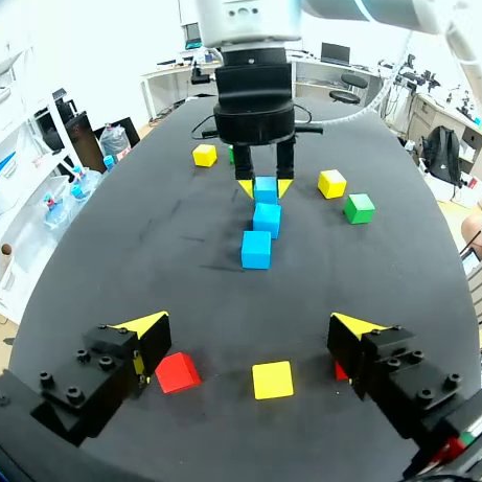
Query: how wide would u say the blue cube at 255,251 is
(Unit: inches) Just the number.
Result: 1.1
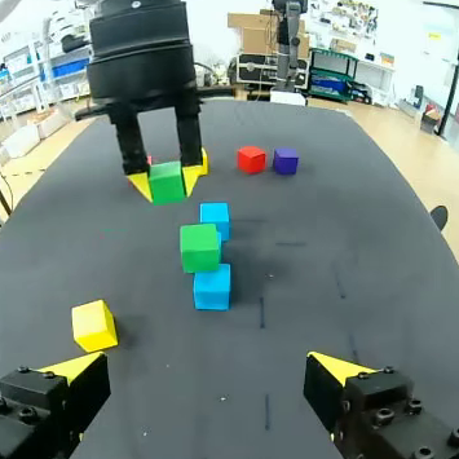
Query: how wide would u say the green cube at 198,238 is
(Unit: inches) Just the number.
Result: 1.2
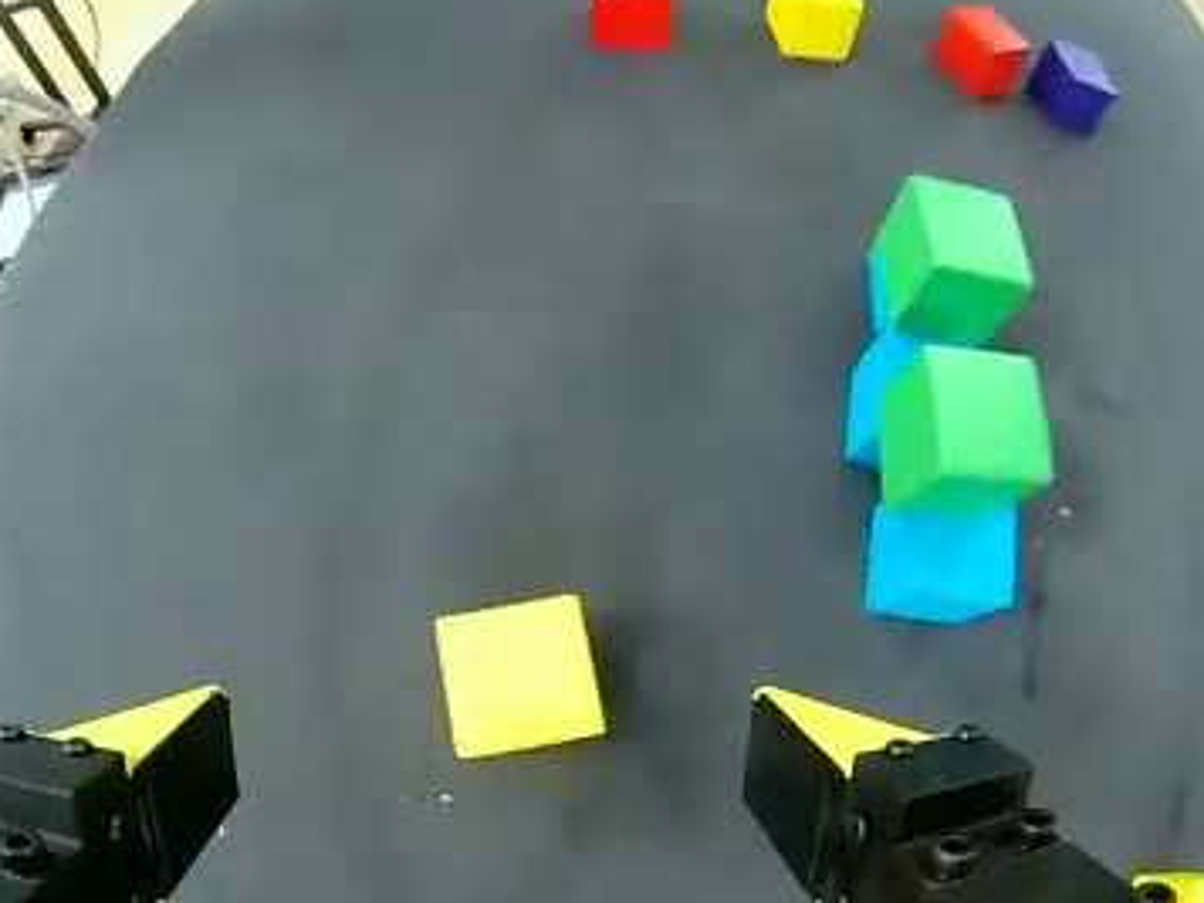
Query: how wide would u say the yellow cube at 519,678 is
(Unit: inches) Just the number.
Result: 1.2
